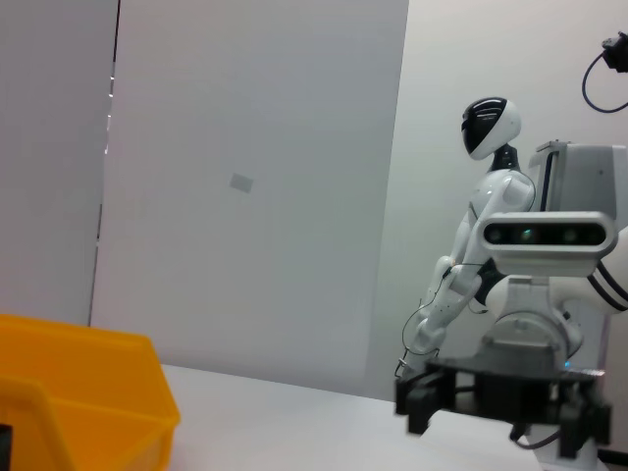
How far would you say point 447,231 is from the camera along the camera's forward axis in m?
2.567

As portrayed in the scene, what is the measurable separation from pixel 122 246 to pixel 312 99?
0.341 meters

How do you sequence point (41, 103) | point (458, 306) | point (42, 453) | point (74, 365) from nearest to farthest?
point (42, 453)
point (74, 365)
point (41, 103)
point (458, 306)

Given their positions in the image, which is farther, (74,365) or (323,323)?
(323,323)

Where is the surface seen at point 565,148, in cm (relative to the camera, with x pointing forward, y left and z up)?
(188.0, -80.3, 28.1)

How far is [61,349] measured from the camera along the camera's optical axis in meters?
0.483

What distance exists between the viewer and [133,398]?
18.66 inches

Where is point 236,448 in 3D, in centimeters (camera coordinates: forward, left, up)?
(57.1, 6.7, -20.0)

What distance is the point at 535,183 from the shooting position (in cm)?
198.1

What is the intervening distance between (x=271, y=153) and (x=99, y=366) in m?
0.419

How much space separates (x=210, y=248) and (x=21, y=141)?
27.4 cm

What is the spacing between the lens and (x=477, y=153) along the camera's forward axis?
2009 millimetres

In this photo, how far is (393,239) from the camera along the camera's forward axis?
2611 mm

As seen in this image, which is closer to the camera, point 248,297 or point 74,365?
point 74,365

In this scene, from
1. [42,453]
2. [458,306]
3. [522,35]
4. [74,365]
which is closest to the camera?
[42,453]

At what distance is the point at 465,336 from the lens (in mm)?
2439

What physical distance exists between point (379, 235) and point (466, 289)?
1.116m

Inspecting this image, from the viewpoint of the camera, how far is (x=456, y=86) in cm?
254.1

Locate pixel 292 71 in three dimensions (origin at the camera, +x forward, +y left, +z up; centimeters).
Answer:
(80.7, 2.0, 22.6)

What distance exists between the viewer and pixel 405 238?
2.601 m

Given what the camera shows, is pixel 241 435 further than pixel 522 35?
No

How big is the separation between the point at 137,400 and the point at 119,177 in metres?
0.457

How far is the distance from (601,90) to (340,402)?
2.247 m
